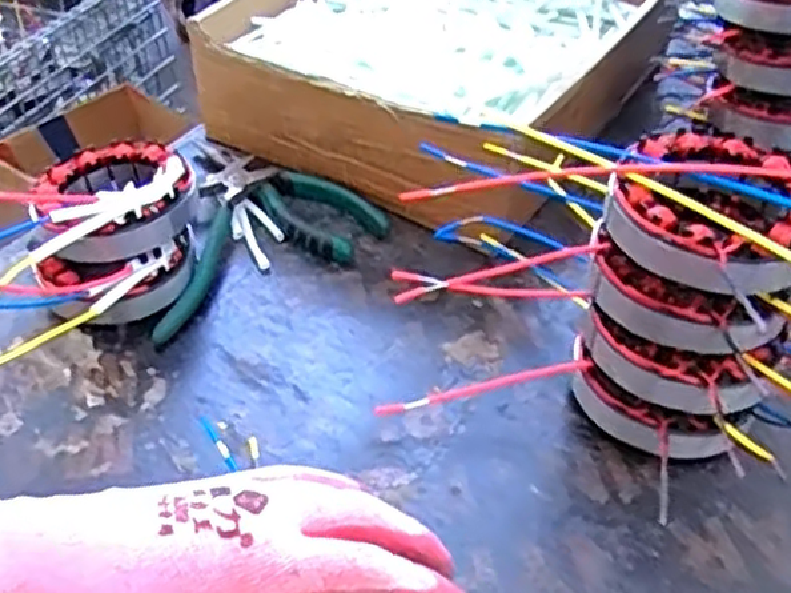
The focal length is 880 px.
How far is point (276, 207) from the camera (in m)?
0.546
